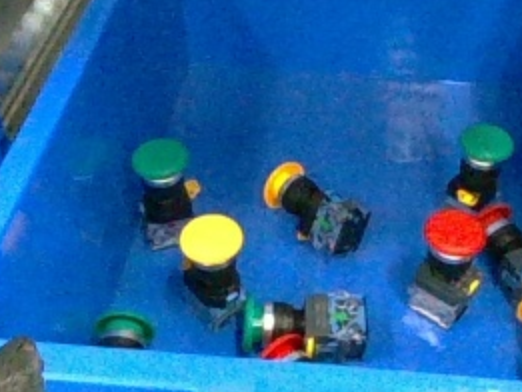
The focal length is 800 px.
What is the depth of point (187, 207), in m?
0.589
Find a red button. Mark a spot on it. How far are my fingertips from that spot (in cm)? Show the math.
Where the fingertips would meet: at (360, 366), depth ≈ 10.2 cm
Red button: at (455, 231), depth ≈ 51.9 cm
Forward = object depth - fingertip depth = 51.9 - 10.2 = 41.7 cm
Right of the fingertips ≈ 9.8 cm
Down from the fingertips ≈ 0.0 cm
Straight-line distance = √(forward² + right² + down²) = √(41.7² + 9.8² + 0.0²) = 42.8 cm
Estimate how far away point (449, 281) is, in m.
0.527
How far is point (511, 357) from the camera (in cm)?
51.9
